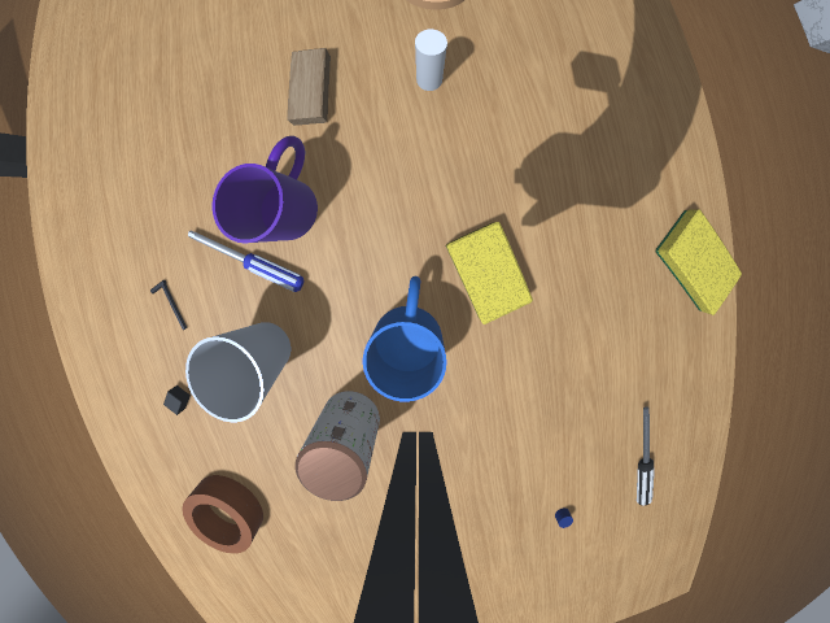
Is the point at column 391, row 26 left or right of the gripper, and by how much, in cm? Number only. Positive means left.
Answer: 3.0
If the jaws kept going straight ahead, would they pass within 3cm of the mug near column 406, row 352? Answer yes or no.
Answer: No
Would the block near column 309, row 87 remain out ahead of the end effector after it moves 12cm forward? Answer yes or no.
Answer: Yes
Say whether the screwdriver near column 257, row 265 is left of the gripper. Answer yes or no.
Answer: Yes
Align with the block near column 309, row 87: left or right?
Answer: left
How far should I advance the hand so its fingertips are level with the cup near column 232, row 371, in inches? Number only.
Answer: 8.4
